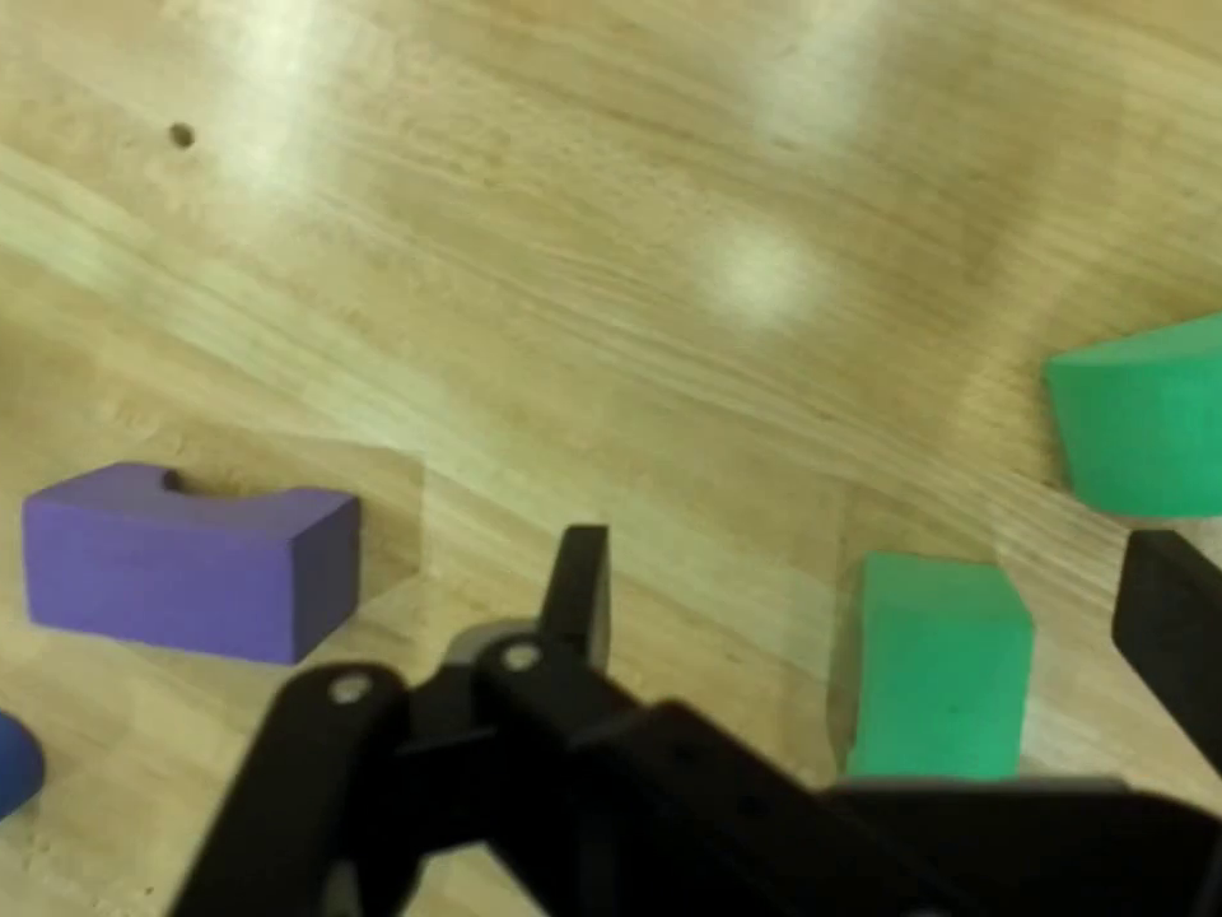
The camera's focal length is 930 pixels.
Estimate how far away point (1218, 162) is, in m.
0.219
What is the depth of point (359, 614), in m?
0.280
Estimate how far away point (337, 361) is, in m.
0.259
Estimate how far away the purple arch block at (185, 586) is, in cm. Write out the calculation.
Physical size ≈ 4.0 cm
Edge pixels: (177, 649), (198, 495)
Apparent size = sqrt((198 - 177)^2 + (649 - 495)^2) = 155 px
Distance = focal length * physical size / apparent size = 930 * 4.0 / 155 = 24.0 cm
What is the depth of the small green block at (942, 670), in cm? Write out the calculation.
Physical size ≈ 3.8 cm
Edge pixels: (864, 664), (1029, 677)
Apparent size = sqrt((1029 - 864)^2 + (677 - 664)^2) = 166 px
Distance = focal length * physical size / apparent size = 930 * 3.8 / 166 = 21.3 cm
